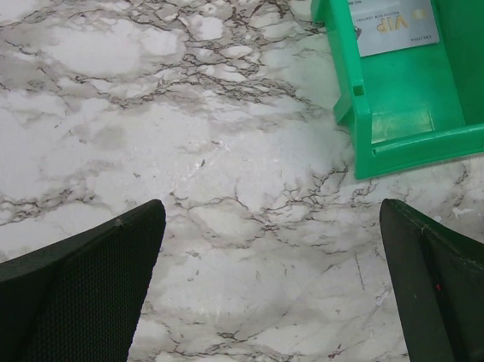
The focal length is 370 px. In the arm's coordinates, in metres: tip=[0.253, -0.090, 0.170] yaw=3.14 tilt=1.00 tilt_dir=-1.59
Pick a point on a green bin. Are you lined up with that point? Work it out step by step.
Green bin: pixel (432, 100)
Going straight down, the gripper lands at: (275, 207)
Offset right in the picture ≈ 0.134 m
Offset up in the picture ≈ 0.090 m
Picture right, in the arm's axes = (cos(yaw), sin(yaw)) = (cos(3.14), sin(3.14)) = (-1.000, 0.002)
Picture up, in the arm's axes = (-sin(yaw), cos(yaw)) = (-0.002, -1.000)
Move = offset right × picture right + offset up × picture up = 0.134 × (-1.000, 0.002) + 0.090 × (-0.002, -1.000) = (-0.134, -0.090) m
Target = tip + move = (0.253, -0.090) + (-0.134, -0.090) = (0.119, -0.180) m
Length of the move = √((-0.134)² + (-0.090)²) = 0.161 m
Lined up (within 0.02 m)? 0.161 ≥ 0.02, so no
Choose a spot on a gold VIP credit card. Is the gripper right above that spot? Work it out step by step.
Gold VIP credit card: pixel (394, 20)
Going straight down, the gripper lands at: (275, 207)
Offset right in the picture ≈ 0.102 m
Offset up in the picture ≈ 0.159 m
Picture right, in the arm's axes = (cos(yaw), sin(yaw)) = (cos(3.14), sin(3.14)) = (-1.000, 0.002)
Picture up, in the arm's axes = (-sin(yaw), cos(yaw)) = (-0.002, -1.000)
Move = offset right × picture right + offset up × picture up = 0.102 × (-1.000, 0.002) + 0.159 × (-0.002, -1.000) = (-0.102, -0.159) m
Target = tip + move = (0.253, -0.090) + (-0.102, -0.159) = (0.151, -0.249) m
Length of the move = √((-0.102)² + (-0.159)²) = 0.189 m
Lined up (within 0.02 m)? 0.189 ≥ 0.02, so no
